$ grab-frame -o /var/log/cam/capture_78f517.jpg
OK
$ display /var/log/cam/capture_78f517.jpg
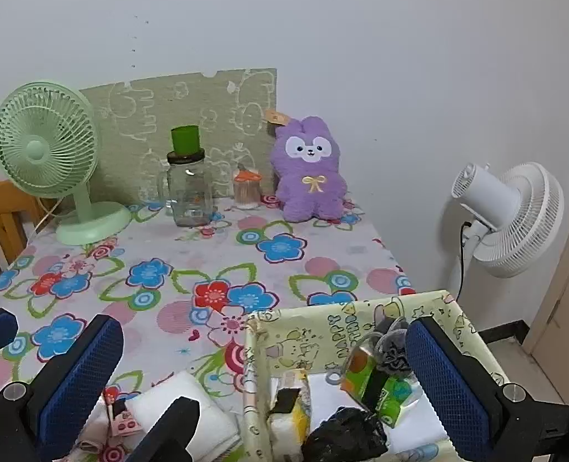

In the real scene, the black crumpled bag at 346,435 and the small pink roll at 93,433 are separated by 9.2 in, point to point.
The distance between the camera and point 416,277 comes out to 38.4 in.
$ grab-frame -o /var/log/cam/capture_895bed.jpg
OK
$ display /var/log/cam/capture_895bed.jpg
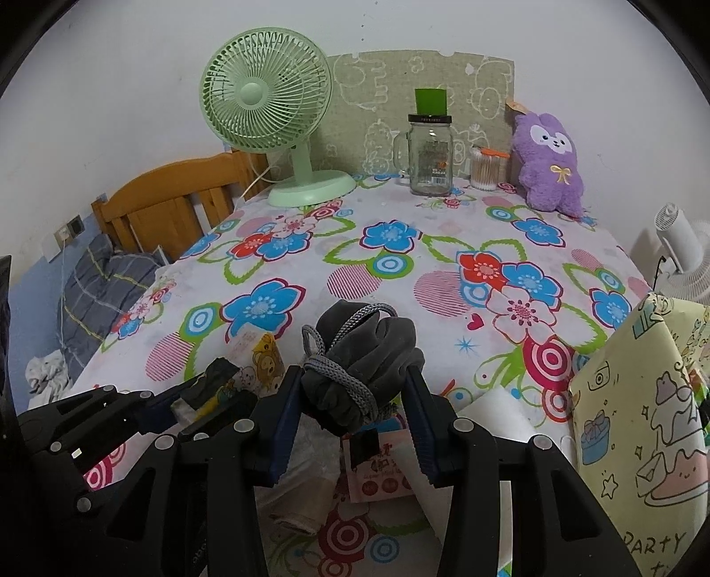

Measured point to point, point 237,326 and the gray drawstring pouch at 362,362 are 6.7 in apart.
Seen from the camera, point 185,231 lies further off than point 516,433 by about 25.4 in.
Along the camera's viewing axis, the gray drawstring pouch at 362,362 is 4.5 in out.
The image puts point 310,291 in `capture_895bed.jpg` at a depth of 10.5 in.
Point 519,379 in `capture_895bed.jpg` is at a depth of 6.5 in.
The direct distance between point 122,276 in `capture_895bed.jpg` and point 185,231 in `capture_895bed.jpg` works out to 11.0 in.
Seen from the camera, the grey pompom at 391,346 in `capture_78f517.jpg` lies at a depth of 10.0 in.
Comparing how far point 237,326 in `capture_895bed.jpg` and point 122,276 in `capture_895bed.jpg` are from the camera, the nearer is point 237,326 in `capture_895bed.jpg`.
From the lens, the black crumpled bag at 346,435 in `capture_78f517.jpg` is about 9.3 in away.
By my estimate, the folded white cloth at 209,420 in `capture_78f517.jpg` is 10.4 in from the camera.
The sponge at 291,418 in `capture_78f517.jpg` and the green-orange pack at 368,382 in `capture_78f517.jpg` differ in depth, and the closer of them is the sponge.
